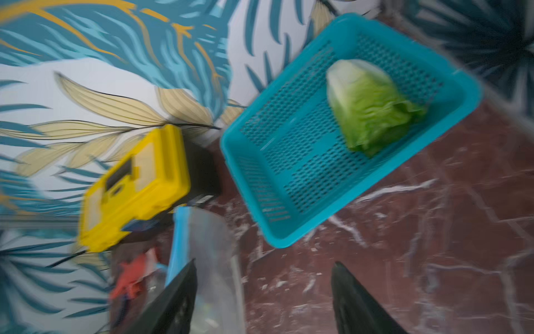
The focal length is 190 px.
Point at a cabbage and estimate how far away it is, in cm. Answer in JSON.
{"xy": [375, 114], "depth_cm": 28.8}
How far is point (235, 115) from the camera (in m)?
0.590
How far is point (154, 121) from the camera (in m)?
0.508
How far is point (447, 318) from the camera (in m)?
0.270
